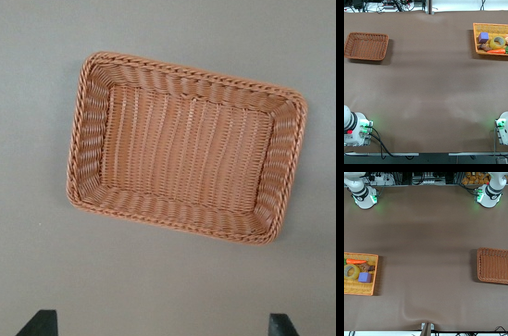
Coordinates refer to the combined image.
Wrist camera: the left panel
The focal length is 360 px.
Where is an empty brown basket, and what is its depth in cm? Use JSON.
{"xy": [187, 71], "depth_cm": 52.9}
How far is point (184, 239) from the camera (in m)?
0.637
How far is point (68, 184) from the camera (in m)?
0.561
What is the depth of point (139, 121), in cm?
59.9
